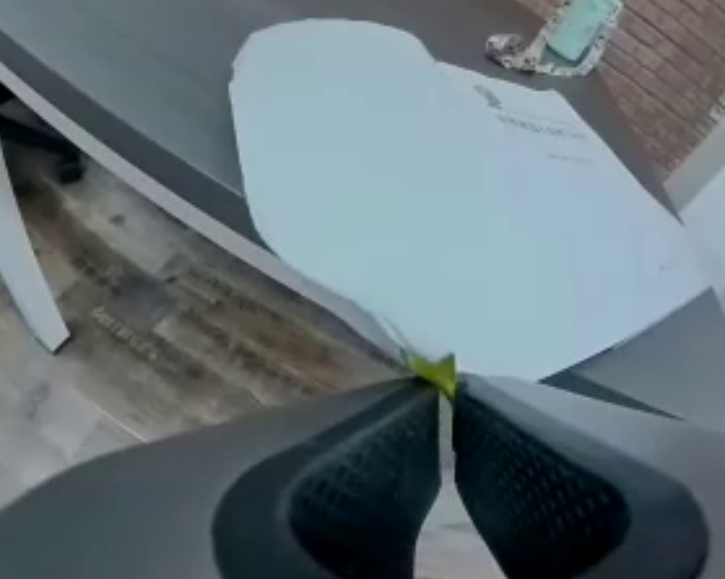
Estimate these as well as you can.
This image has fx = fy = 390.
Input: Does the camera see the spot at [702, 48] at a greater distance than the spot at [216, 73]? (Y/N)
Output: Y
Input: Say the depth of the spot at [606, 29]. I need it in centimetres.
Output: 63.0 centimeters
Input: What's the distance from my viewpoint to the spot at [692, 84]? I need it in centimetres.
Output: 96.8 centimeters
